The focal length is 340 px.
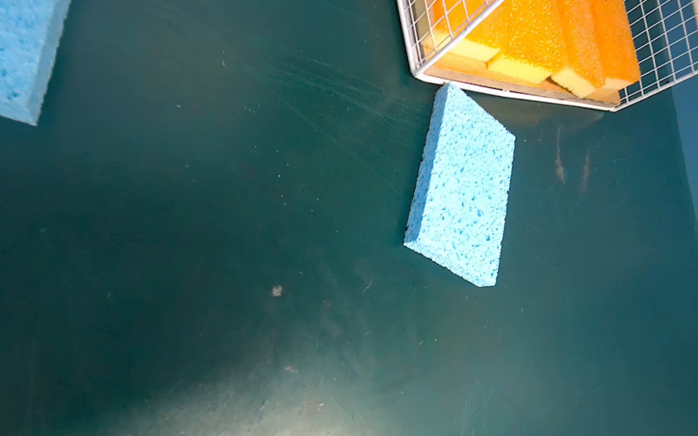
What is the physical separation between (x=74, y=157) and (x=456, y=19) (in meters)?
0.22

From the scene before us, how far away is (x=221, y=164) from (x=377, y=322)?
0.395 feet

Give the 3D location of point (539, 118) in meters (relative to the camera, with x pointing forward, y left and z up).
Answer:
(0.336, -0.174, 0.082)

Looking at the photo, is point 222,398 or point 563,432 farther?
point 563,432

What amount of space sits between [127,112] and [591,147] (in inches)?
16.29

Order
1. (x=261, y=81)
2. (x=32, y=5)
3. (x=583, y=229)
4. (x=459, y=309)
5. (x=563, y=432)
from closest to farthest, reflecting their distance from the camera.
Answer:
(x=32, y=5), (x=261, y=81), (x=459, y=309), (x=563, y=432), (x=583, y=229)

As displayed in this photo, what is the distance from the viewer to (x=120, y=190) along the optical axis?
0.15 metres

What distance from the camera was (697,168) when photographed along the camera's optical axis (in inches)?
19.93

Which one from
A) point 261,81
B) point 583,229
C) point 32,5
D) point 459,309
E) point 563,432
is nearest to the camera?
point 32,5

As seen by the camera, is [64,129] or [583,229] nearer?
[64,129]

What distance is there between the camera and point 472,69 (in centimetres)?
26.9

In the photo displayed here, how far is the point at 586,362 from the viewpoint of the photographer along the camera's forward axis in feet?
1.01

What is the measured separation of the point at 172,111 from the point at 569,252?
0.34 m

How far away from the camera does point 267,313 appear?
170 millimetres

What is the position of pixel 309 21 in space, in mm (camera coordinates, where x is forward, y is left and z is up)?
(221, 25, 110)

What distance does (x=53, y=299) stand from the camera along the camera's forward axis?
128 millimetres

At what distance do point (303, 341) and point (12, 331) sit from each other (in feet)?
0.39

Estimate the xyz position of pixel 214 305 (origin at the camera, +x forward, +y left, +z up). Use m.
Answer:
(0.158, 0.065, -0.040)

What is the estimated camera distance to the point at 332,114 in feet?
0.71

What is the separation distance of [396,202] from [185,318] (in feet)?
0.46

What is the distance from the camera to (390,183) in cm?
22.9

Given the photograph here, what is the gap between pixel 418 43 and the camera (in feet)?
0.81
